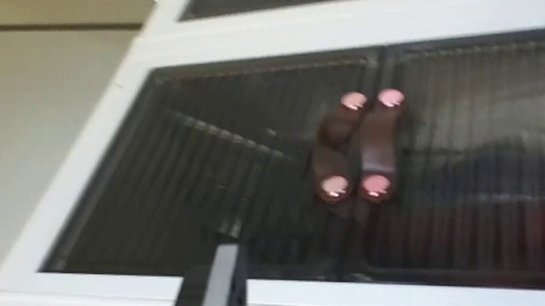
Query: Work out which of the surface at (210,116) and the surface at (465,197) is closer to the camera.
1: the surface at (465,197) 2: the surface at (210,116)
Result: 1: the surface at (465,197)
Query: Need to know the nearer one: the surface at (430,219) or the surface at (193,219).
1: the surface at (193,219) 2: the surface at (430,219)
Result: 2: the surface at (430,219)
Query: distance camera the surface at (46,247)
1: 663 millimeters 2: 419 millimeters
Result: 2: 419 millimeters
